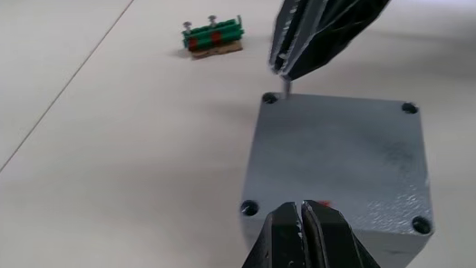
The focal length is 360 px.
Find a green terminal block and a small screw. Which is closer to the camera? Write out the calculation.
Green terminal block: at (215, 39), depth ≈ 28.9 cm
Small screw: at (408, 107), depth ≈ 16.5 cm
Compare the depths: 16.5 < 28.9
Closer: small screw
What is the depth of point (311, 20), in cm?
11.9
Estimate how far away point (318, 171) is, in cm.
14.5
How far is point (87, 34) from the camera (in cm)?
32.2
